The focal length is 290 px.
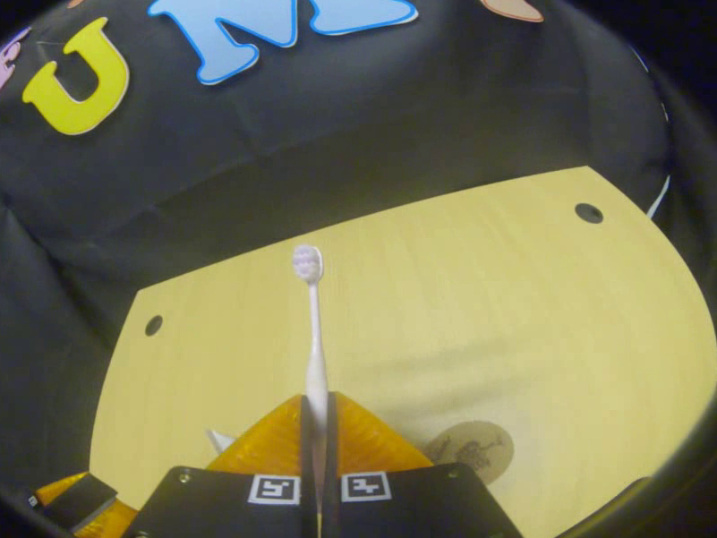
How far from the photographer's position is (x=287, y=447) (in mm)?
88

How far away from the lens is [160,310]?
20.00 inches

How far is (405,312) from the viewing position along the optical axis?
36.5 centimetres

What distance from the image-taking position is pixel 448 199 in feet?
1.686

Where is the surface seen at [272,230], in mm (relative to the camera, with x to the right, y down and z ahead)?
(-164, -86, 531)

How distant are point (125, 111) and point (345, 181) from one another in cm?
40.5

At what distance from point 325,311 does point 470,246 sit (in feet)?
0.800

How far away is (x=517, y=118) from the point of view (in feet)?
1.246

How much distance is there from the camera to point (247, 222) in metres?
0.507

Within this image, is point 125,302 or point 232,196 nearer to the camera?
point 232,196

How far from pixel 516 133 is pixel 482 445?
53.1cm

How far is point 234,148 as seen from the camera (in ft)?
1.253

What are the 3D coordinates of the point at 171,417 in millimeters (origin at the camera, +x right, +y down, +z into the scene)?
(-275, 257, 310)

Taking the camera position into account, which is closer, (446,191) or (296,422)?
(296,422)

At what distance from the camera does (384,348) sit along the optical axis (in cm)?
33.4

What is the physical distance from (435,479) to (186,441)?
1.288ft

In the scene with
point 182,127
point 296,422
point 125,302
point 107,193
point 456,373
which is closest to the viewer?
point 296,422

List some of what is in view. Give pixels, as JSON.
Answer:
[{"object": "toothbrush", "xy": [313, 345]}]
